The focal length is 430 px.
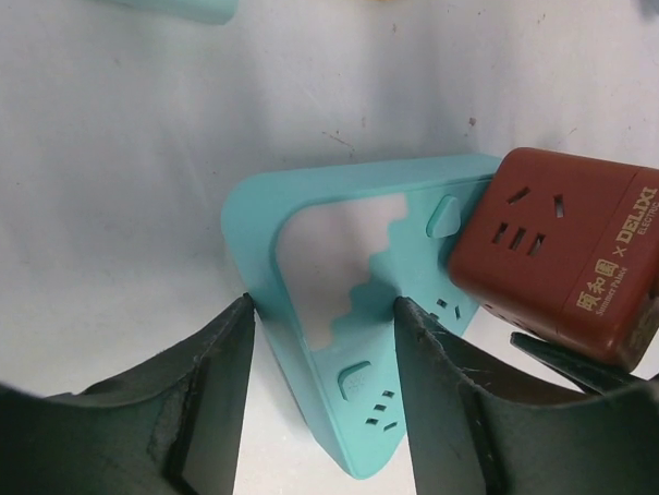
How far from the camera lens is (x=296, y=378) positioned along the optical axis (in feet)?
0.504

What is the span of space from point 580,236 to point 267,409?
13.9 cm

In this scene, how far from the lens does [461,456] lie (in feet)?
0.233

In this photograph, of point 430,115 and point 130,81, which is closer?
point 130,81

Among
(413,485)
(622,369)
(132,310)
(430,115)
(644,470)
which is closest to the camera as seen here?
(644,470)

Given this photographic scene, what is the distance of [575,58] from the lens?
0.218 meters

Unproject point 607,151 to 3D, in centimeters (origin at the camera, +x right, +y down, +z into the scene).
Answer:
(16.3, -5.7, 24.9)

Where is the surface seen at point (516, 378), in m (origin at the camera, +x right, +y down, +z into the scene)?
(0.034, 0.024, 0.076)

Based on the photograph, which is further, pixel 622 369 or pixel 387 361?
pixel 387 361

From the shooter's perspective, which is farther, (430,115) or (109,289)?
(430,115)

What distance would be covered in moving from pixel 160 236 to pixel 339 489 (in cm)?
15.9

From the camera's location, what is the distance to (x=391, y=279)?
144 mm

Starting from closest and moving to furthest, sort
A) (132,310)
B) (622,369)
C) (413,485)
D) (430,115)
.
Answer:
(622,369)
(132,310)
(430,115)
(413,485)

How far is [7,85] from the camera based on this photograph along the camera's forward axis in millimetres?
119

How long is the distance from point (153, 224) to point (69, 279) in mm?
32

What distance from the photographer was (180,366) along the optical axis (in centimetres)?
8.6

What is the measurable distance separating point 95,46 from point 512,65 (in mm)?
174

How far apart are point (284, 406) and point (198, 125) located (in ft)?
0.401

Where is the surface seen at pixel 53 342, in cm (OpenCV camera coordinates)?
(-9.1, 3.2, 13.9)

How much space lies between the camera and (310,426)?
17.6 centimetres

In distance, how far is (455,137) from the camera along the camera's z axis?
0.639 feet

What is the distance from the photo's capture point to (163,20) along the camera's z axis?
132 mm

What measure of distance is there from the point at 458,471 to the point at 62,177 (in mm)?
133
